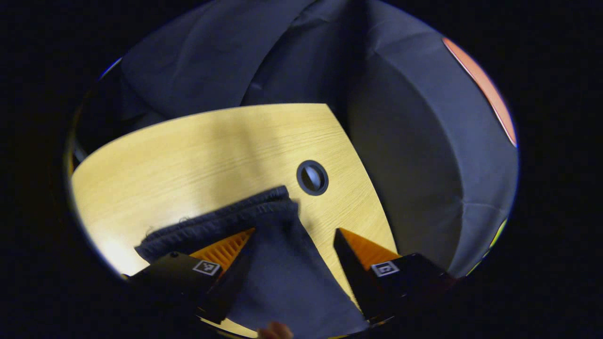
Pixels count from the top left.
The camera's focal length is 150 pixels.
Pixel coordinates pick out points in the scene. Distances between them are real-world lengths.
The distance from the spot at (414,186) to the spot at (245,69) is 21.2 inches.
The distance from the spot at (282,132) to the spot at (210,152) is 4.8 inches.
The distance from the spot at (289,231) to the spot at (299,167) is 4.3 inches.
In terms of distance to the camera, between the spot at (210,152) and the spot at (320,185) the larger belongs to the spot at (320,185).
